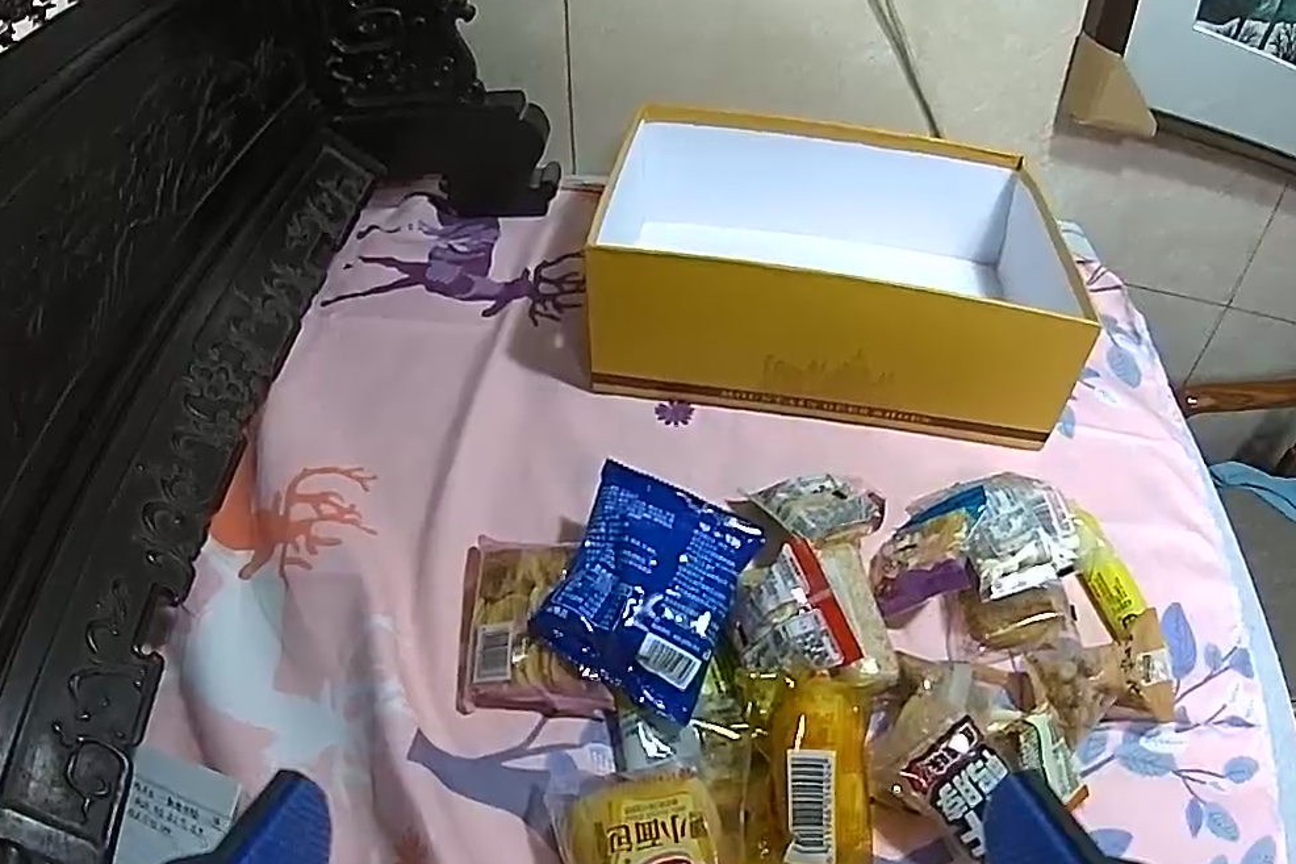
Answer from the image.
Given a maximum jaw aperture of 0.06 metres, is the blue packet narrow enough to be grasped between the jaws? No.
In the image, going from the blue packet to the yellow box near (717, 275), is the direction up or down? Up.
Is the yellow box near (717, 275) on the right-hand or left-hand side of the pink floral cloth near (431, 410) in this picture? Right.
